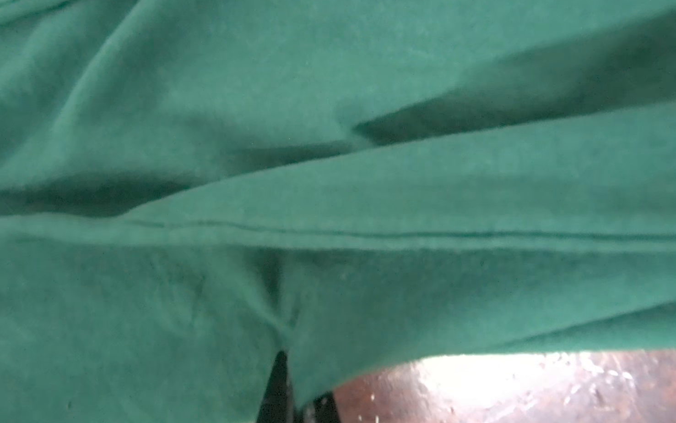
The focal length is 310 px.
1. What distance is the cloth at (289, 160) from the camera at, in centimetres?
9.2 cm
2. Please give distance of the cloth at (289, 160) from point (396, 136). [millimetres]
32 mm
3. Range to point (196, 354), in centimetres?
10.1 cm
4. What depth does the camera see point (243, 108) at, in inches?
3.5 in
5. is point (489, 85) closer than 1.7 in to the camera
No
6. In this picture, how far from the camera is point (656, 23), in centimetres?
8.0 cm
